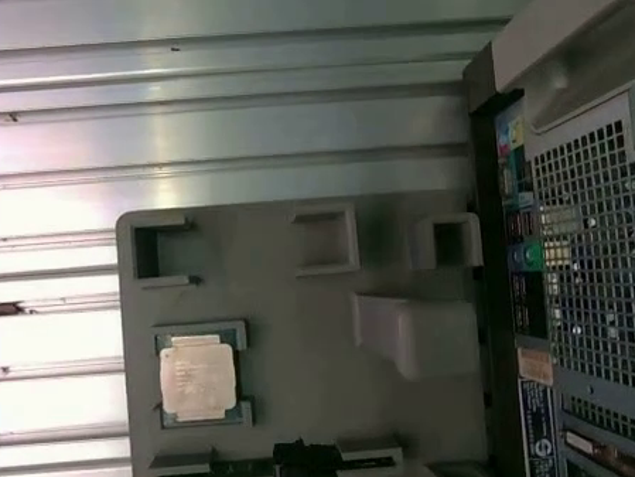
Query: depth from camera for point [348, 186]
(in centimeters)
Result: Measured from the camera, point [348, 186] is 35.5 cm away.
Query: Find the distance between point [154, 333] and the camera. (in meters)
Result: The range from the camera to point [154, 333] is 0.320 m.
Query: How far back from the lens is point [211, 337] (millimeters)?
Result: From the viewpoint of this photo, point [211, 337] is 322 mm away.
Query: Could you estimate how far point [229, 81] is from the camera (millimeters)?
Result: The depth of point [229, 81] is 353 mm.
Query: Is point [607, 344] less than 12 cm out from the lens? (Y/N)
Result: N
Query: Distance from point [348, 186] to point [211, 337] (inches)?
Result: The vector from point [211, 337] to point [348, 186] has a length of 5.0 in.
